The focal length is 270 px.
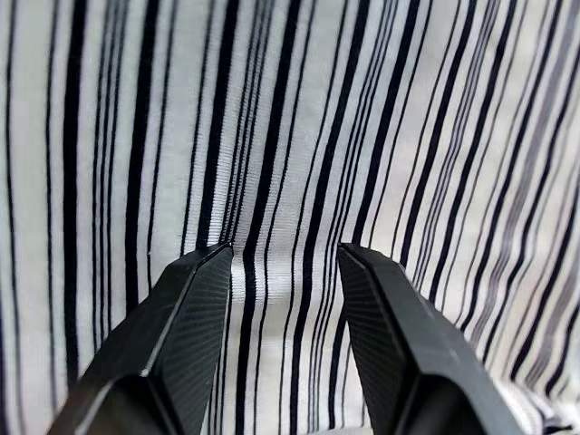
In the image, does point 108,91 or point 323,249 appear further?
point 323,249

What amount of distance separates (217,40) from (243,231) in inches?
2.57

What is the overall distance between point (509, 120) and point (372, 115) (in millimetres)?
76

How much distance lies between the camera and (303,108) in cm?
10.3

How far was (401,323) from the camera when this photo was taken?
0.058 m

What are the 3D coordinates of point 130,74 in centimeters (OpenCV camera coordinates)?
(-5.0, -5.0, 8.6)

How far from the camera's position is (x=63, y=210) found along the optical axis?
0.310ft

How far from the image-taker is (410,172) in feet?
0.417

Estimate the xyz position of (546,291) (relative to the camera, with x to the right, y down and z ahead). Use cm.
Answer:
(15.8, 3.6, 16.8)

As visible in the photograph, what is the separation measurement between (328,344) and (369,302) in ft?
0.254

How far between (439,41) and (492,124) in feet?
0.162

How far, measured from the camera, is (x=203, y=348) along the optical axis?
0.071m

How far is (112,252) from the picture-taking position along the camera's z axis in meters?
0.102

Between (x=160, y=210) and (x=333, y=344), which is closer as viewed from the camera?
(x=160, y=210)

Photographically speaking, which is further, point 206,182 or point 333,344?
point 333,344

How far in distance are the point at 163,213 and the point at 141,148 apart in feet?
0.076

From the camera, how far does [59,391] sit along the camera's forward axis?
0.107 meters

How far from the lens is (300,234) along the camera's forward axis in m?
0.119

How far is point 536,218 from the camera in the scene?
0.154 metres

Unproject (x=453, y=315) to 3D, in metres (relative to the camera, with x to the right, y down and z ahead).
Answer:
(0.091, 0.045, 0.152)
